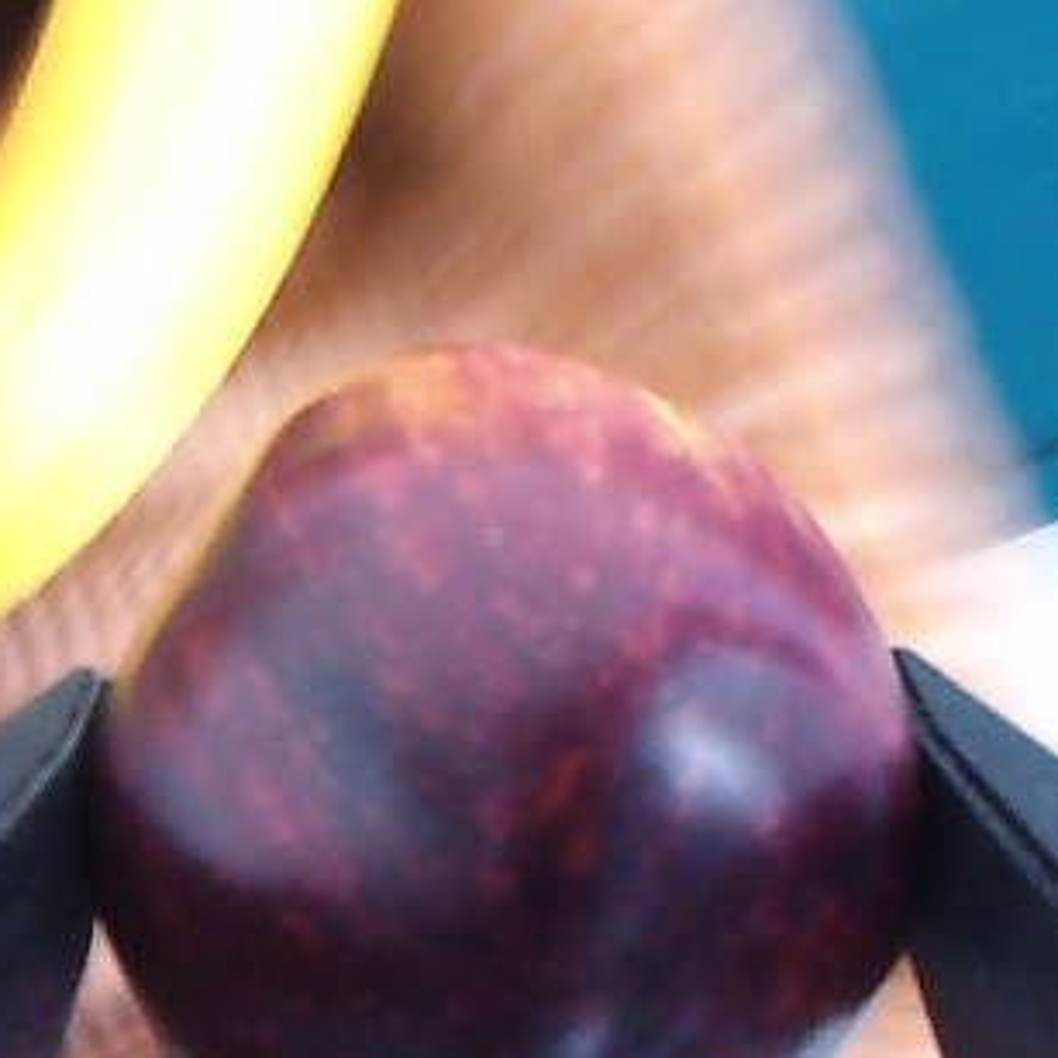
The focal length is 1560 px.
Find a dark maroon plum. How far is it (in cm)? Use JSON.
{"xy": [511, 777], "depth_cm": 9.2}
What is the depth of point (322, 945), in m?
0.094
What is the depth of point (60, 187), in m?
0.201
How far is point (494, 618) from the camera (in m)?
0.094
